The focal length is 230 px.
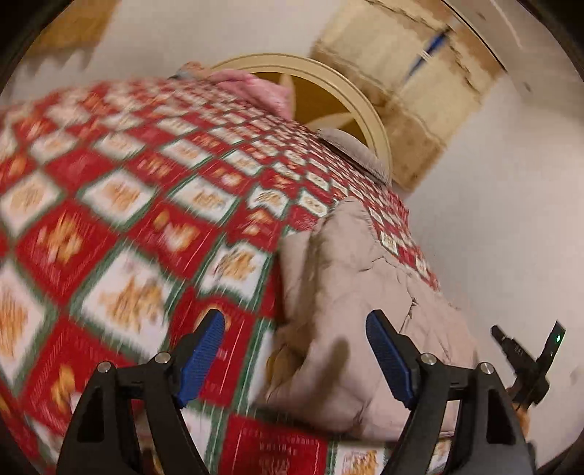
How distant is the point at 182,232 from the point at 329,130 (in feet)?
4.295

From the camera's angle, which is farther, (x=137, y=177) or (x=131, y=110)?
(x=131, y=110)

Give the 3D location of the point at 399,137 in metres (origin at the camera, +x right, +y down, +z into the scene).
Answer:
(0.835, -0.881, 1.466)

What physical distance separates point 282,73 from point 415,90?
1.025m

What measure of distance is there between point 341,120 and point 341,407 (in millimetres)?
1711

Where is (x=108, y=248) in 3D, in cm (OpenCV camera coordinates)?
(-17.4, 0.0, 15.8)

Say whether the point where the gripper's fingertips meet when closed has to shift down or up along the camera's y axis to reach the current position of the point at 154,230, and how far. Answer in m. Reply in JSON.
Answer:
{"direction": "up", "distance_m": 0.055}

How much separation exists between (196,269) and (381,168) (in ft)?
4.843

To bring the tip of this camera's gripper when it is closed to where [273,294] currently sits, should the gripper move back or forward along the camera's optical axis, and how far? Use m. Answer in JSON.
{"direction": "forward", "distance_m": 0.106}

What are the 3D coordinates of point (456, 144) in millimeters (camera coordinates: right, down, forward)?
(1410, -907, 1398)

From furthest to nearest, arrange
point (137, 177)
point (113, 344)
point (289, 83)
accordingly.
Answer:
point (289, 83), point (137, 177), point (113, 344)

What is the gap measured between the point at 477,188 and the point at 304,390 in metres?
2.129

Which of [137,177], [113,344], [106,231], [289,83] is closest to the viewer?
[113,344]

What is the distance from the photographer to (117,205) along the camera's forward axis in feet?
0.631

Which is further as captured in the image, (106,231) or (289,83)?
(289,83)

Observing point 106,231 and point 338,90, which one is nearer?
point 106,231

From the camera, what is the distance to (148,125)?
355 mm

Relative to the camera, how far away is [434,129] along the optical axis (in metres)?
1.362

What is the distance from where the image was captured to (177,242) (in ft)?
0.706

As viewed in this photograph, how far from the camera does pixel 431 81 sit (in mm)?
1131

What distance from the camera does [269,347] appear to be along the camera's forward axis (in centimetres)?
18.8

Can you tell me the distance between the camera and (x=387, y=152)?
1.521m

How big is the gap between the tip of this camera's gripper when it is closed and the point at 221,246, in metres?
0.146

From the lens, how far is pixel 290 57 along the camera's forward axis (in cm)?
116.6

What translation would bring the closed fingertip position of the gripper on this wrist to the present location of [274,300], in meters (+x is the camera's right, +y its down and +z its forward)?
(-0.020, 0.019, 0.102)

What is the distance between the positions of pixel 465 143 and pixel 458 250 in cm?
96.3

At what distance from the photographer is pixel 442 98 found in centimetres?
119.2
